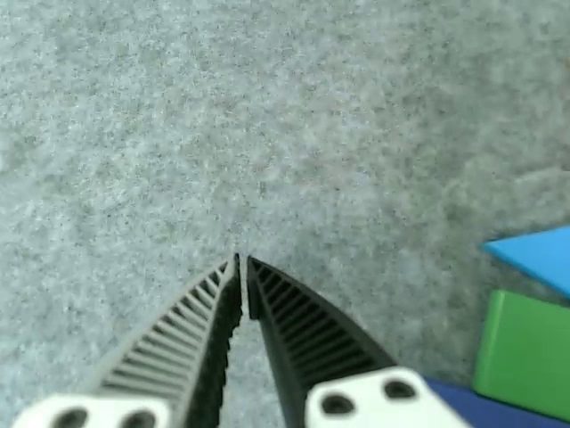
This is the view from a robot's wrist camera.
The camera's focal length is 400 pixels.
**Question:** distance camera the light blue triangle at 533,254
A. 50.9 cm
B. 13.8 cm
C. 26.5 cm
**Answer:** B

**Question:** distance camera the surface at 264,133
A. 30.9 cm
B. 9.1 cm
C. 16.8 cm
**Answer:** C

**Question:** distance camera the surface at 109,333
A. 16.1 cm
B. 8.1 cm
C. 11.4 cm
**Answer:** A

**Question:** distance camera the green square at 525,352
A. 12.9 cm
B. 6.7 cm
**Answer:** A

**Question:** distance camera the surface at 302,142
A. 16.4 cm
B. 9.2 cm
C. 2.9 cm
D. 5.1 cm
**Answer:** A

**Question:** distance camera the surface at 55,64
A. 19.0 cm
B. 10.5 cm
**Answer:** A

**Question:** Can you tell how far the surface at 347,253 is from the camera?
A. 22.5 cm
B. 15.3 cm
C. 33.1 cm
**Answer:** B

